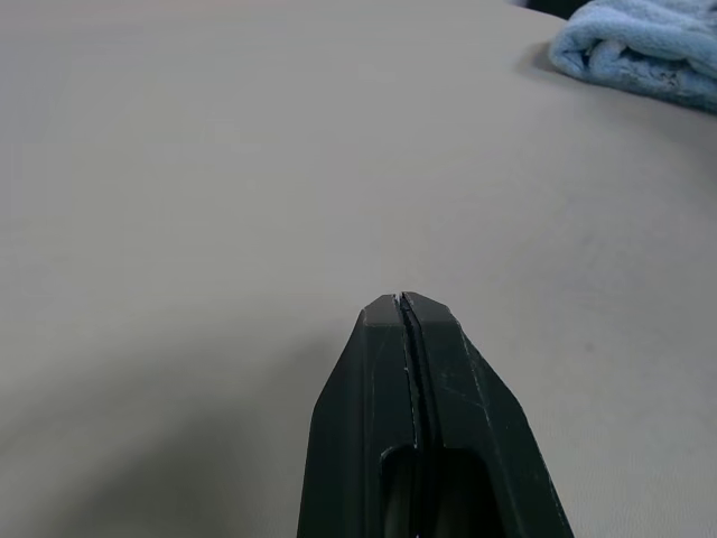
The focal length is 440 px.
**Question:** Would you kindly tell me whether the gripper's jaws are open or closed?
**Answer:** The gripper's jaws are closed, with their tips together.

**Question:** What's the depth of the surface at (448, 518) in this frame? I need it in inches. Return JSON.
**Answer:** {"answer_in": 2.4}

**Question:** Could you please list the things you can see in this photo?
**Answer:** I can see a dark gripper, a pale surface, a fluffy light blue cloth and part of something dark at the top edge.

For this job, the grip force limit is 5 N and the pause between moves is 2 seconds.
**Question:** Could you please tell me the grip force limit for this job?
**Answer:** The grip force limit for this job is 5 N.

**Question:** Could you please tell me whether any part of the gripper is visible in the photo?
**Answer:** Yes, the gripper's fingers are visible at the bottom of the photo.

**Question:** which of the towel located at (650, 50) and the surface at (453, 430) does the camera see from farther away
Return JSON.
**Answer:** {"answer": "towel located at (650, 50)"}

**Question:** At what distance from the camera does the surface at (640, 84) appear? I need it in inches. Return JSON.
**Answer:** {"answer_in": 14.6}

